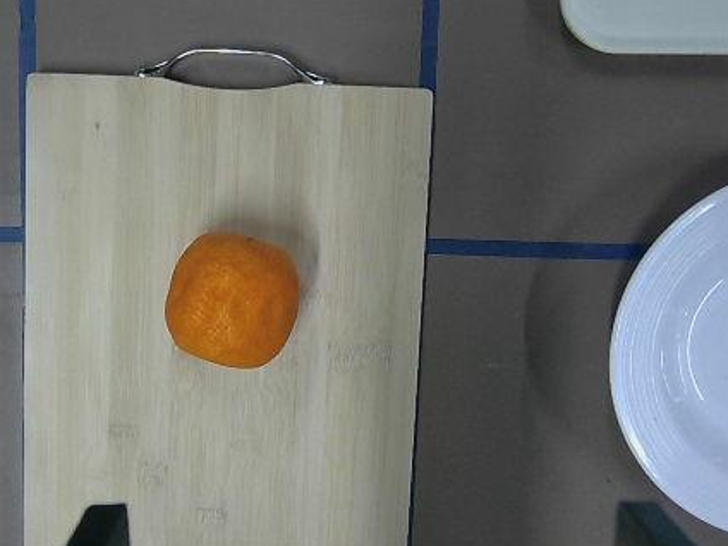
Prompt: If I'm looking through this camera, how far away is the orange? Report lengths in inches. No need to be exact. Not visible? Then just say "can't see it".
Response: 16 inches

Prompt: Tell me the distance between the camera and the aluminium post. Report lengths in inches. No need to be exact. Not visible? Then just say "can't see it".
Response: can't see it

